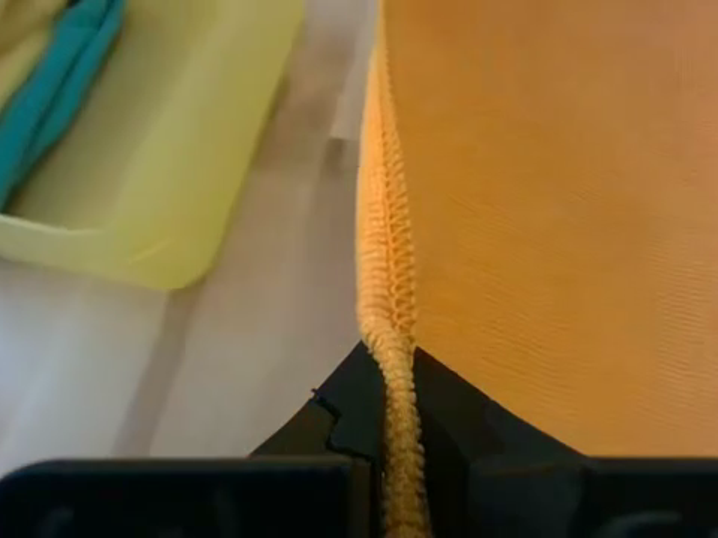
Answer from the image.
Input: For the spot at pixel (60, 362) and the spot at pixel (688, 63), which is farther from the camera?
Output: That's the spot at pixel (688, 63).
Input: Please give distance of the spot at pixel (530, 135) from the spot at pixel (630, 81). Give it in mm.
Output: About 55 millimeters, straight-line.
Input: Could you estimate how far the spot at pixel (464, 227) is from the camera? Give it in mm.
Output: Looks like 185 millimeters.
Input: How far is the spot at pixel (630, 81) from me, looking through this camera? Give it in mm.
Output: It's 212 millimeters away.
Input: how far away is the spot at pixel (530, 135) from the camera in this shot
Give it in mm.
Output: Approximately 202 millimeters.
